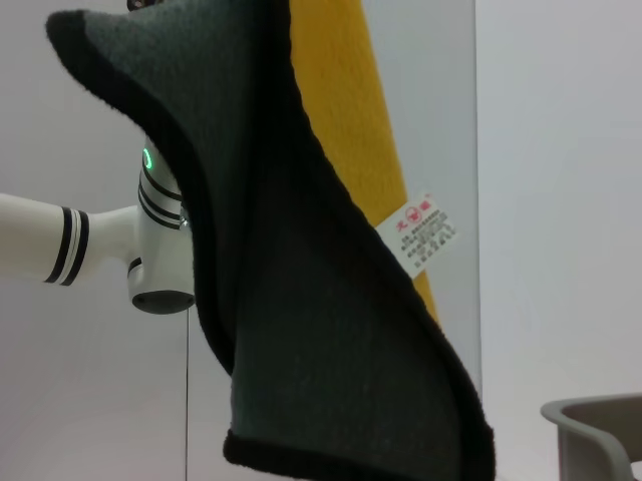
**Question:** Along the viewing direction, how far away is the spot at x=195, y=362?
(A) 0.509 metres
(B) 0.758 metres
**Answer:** B

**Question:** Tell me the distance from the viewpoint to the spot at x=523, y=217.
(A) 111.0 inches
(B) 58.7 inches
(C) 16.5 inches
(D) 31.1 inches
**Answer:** D

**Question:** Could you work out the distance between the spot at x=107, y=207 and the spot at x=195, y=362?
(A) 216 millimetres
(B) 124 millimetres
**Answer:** A

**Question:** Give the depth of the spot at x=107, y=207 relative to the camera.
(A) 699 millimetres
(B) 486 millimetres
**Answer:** A

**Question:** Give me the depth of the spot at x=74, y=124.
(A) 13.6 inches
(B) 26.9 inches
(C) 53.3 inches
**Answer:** B

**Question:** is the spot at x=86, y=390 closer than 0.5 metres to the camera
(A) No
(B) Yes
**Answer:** A

